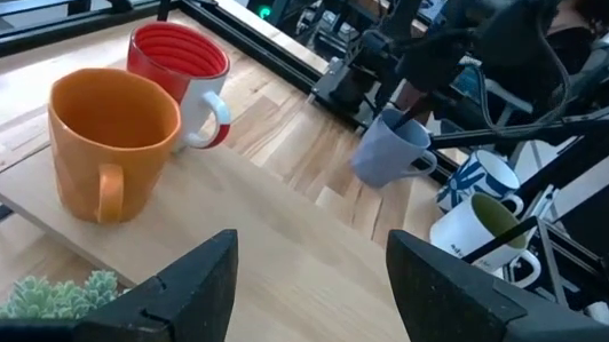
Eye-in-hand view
Drag the pink-red mug at [175, 57] horizontally toward the nearest side edge of the frame. Which of its sides is at the back, right or left?

right

To turn away from the pink-red mug at [175, 57], should the wrist camera pan left or right?

right

Starting from the centre of the picture, which direction leads away from the orange mug at [112, 111], left or right?

right

